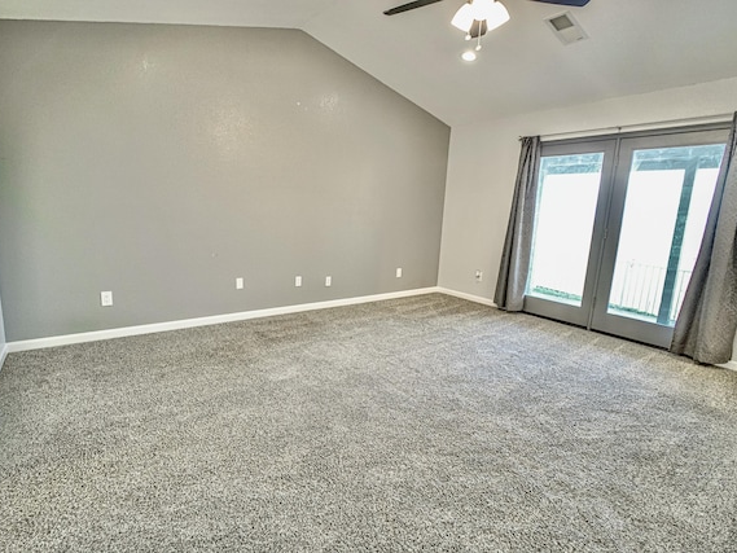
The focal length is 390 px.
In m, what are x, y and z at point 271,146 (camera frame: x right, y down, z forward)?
(-1.03, -1.36, 4.02)

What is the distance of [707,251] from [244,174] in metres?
4.24

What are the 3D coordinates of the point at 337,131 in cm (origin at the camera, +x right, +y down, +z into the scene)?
(-37, -169, 447)

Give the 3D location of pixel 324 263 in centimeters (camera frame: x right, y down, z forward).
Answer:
(-54, -16, 465)

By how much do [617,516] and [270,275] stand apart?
11.5 ft

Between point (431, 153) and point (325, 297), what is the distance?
2.49 metres

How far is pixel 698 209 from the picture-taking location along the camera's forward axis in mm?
3483

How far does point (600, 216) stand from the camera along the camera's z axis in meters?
4.12

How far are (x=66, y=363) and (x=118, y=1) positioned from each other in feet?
8.95

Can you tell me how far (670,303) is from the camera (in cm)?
371

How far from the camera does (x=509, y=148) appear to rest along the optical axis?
4.87 metres

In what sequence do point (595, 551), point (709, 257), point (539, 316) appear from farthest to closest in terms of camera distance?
point (539, 316)
point (709, 257)
point (595, 551)

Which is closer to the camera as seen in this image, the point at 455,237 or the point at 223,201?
the point at 223,201

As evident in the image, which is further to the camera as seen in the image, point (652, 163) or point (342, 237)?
point (342, 237)

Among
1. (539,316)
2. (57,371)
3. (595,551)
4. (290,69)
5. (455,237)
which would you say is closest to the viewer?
(595,551)

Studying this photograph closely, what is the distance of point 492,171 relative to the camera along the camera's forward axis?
5.07m

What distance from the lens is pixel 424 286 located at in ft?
18.8

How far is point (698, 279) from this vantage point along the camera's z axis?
3418 millimetres

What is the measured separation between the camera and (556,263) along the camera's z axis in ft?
15.0

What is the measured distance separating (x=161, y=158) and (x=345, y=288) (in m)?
2.48

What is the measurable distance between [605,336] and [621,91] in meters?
2.41

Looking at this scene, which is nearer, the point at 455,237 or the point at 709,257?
the point at 709,257

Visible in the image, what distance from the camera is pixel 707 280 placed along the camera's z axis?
11.0 ft
